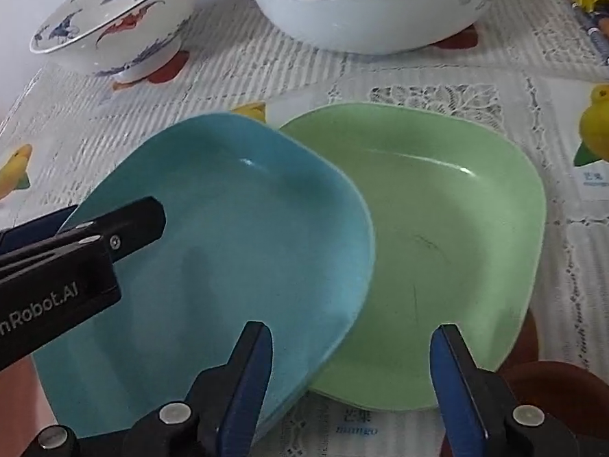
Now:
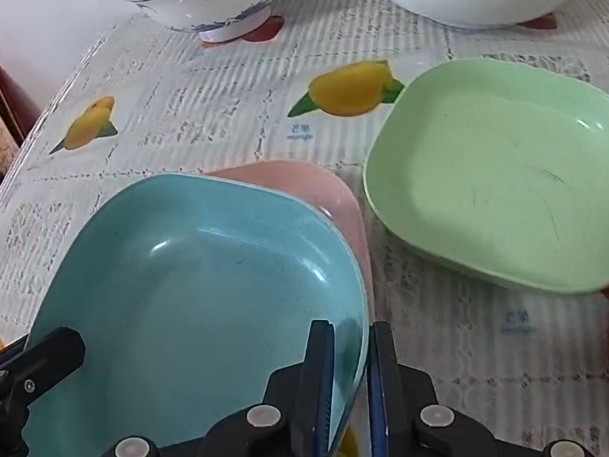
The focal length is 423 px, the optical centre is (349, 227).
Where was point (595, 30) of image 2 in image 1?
[524, 45]
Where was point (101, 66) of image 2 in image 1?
[29, 109]
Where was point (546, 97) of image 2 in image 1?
[434, 142]
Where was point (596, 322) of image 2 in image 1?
hidden
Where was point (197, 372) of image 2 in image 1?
hidden
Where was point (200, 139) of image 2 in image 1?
hidden
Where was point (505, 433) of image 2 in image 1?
out of view
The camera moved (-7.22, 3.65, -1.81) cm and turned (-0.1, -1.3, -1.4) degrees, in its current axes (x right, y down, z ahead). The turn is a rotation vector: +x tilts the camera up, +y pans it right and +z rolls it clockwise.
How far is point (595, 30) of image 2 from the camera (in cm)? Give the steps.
In image 1: (524, 45)
Lens distortion: too large to triangulate
Depth by eye ≈ 29.0 cm
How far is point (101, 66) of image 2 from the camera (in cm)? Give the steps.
In image 1: (29, 109)
Lens distortion: too large to triangulate
Depth by eye ≈ 39.0 cm
